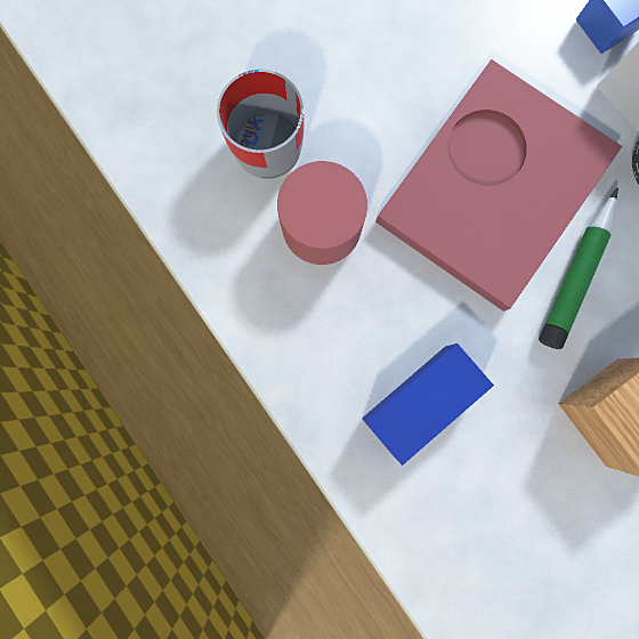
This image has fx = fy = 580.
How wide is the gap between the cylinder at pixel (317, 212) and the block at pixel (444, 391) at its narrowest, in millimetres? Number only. 78
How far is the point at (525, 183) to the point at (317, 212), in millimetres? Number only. 127
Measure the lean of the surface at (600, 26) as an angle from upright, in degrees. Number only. 0
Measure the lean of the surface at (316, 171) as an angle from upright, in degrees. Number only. 90
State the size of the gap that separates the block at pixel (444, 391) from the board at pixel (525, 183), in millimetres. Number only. 37
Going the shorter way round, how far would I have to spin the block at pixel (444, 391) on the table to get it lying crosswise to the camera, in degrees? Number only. 40
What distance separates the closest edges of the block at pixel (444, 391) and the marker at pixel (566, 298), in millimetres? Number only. 43
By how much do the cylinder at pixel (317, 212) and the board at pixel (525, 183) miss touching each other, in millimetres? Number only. 8
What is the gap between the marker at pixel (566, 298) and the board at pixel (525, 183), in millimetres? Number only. 11
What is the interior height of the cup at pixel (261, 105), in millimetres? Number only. 45
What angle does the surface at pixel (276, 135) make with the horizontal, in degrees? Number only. 0
